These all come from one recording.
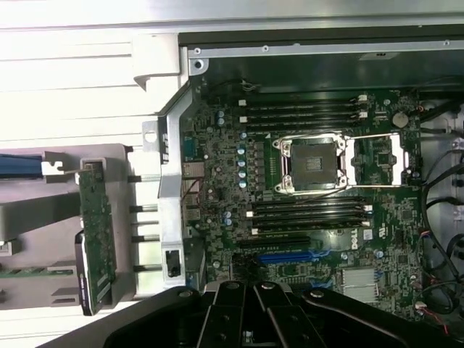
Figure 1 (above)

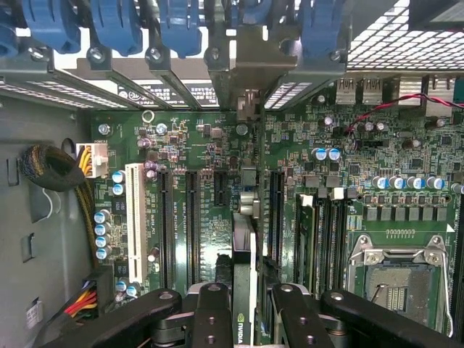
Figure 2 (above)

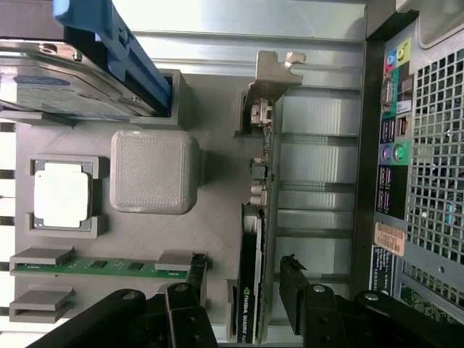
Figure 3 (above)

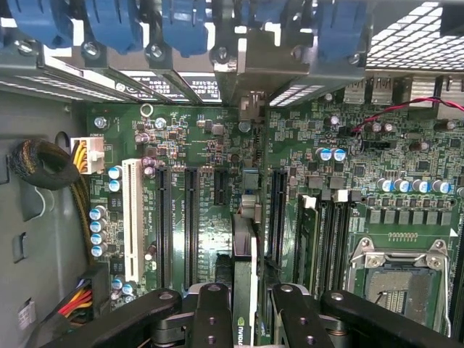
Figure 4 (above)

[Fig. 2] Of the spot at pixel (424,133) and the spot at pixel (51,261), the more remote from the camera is the spot at pixel (424,133).
